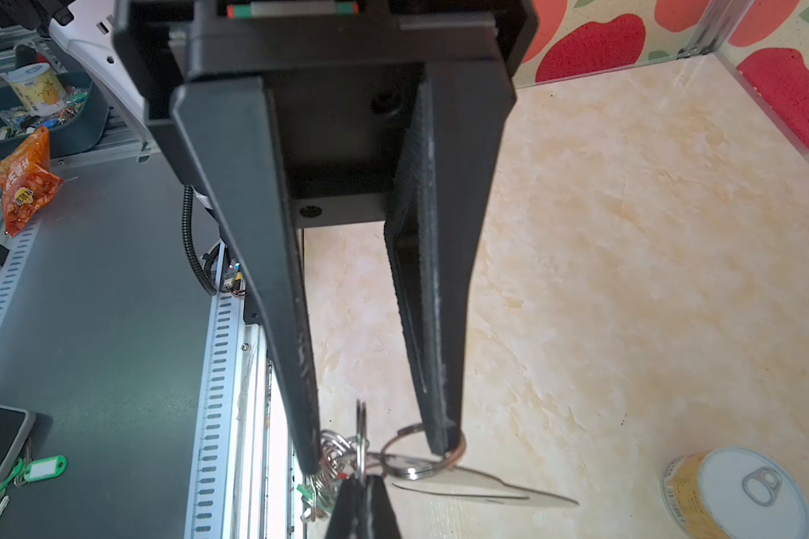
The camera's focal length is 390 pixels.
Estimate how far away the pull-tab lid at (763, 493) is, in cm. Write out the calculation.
True span ~ 7.1 cm
Edges: (725, 530), (786, 473)
Apparent span = sqrt((786 - 725)**2 + (530 - 473)**2) = 83 px
Depth = focal length * true span / apparent span = 390 * 7.1 / 83 = 33.4 cm
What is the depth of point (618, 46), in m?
0.689
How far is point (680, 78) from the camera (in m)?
0.628
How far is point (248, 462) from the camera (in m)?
0.441
